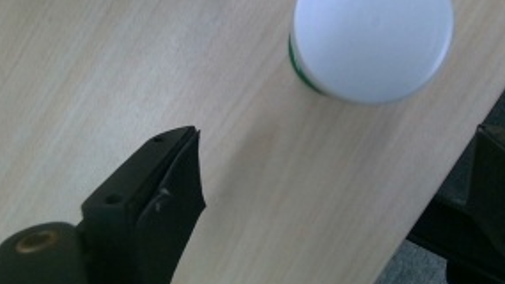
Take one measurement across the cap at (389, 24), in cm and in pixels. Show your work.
Real size ≈ 3.8 cm
Edges: (294, 6), (451, 37)
Size in the image = √((451 − 294)² + (37 − 6)²) = 160 px
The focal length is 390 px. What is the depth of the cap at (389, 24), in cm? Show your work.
Distance = focal length × real size / size in the image = 390 × 3.8 / 160 = 9.3 cm
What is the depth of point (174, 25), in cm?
14.4
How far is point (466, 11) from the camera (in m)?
0.15
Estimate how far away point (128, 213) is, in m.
0.06
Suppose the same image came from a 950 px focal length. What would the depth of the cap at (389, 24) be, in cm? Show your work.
Distance = focal length × real size / size in the image = 950 × 3.8 / 160 = 22.6 cm
